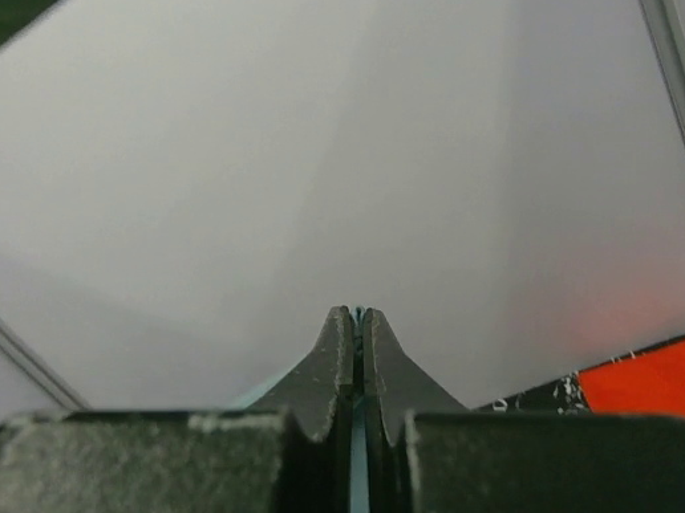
the spot at [417, 232] depth ... 82.2 centimetres.
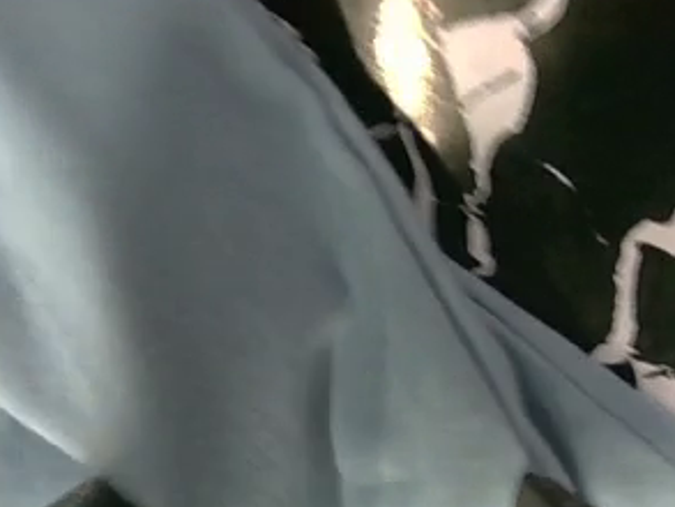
the spot at [349, 489] depth ... 15.3 centimetres.
